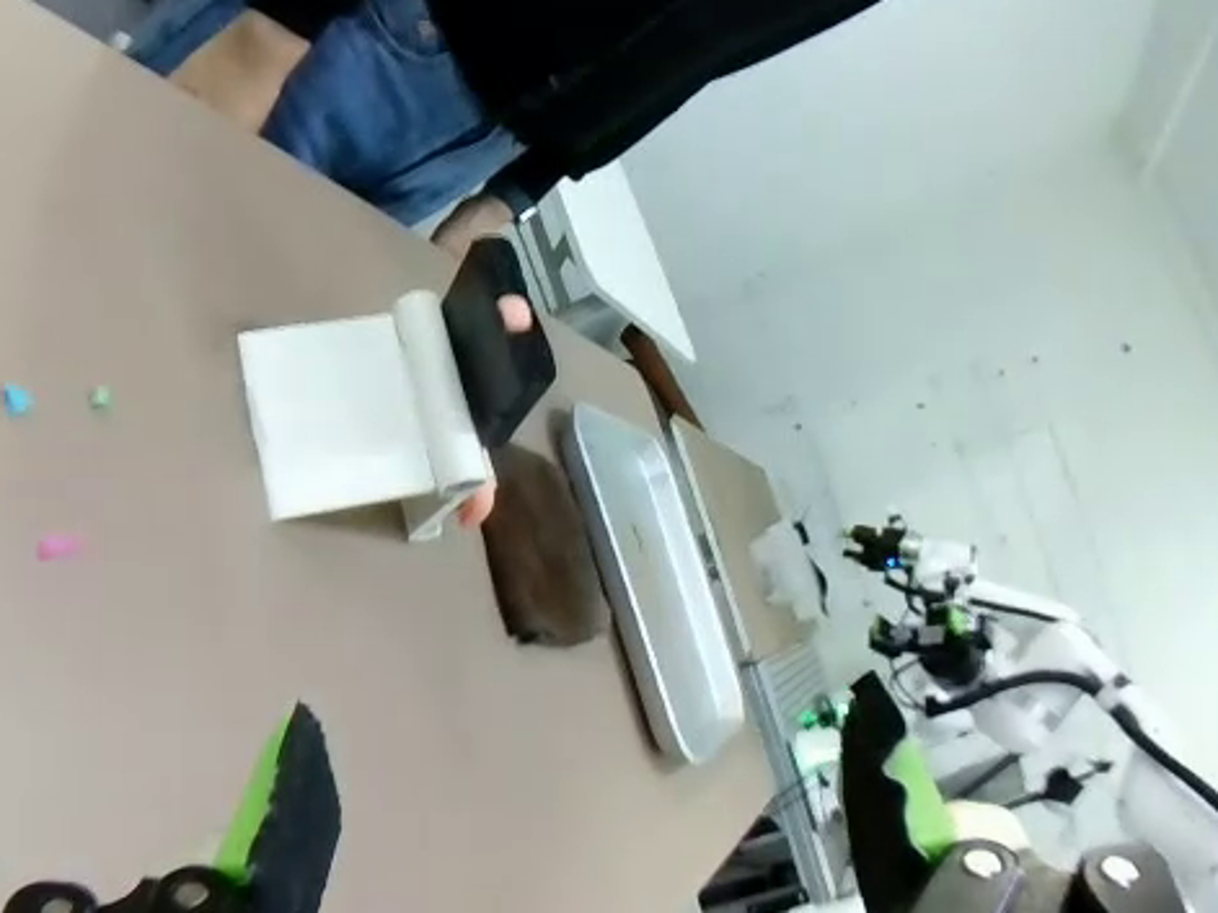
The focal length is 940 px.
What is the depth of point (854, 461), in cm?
376.8
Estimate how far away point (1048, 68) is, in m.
2.82
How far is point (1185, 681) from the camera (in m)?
2.99
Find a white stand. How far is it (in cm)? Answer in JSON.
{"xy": [360, 415], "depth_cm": 48.1}
